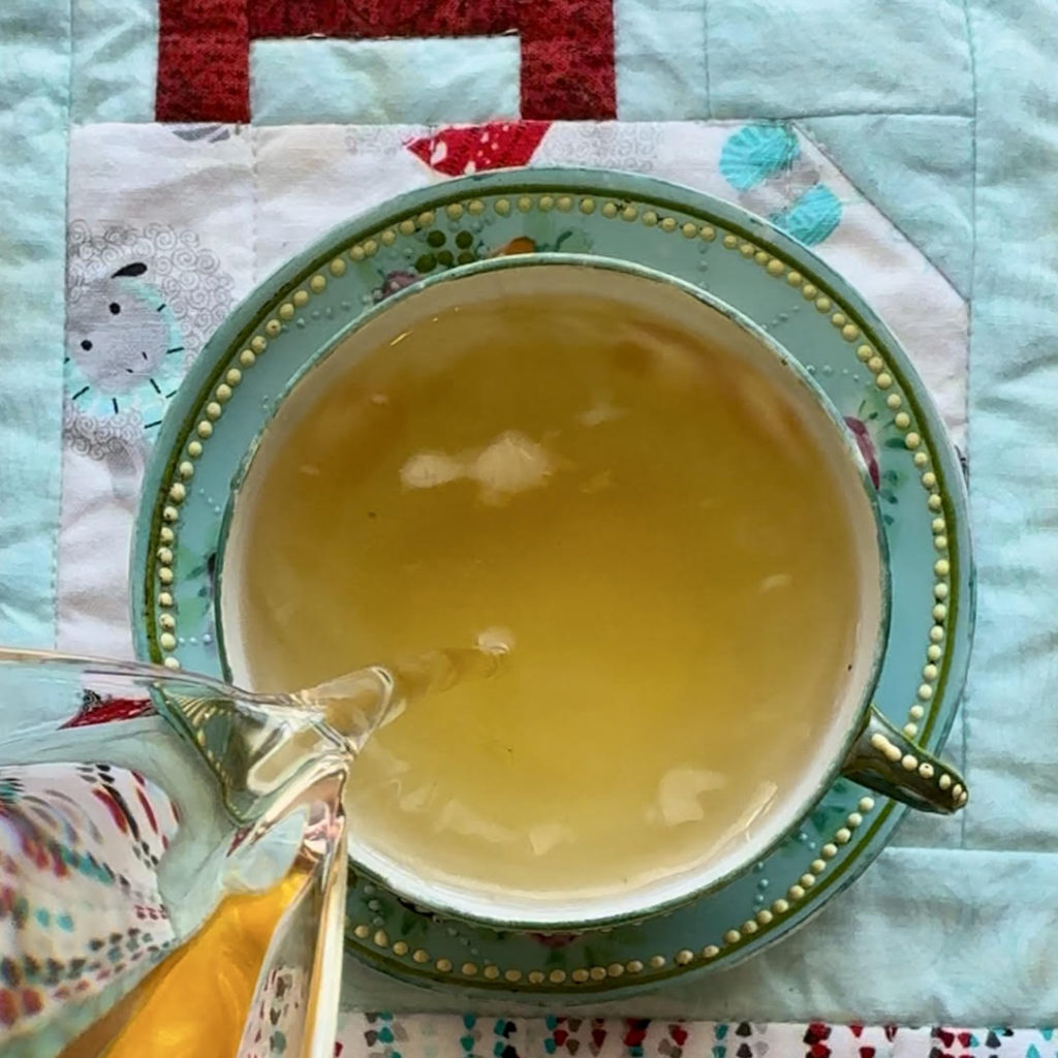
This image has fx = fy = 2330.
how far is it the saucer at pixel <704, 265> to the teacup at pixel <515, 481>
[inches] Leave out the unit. 2.1
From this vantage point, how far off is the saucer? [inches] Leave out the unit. 16.6
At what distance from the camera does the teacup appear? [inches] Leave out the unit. 16.6
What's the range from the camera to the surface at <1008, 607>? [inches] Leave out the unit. 17.9
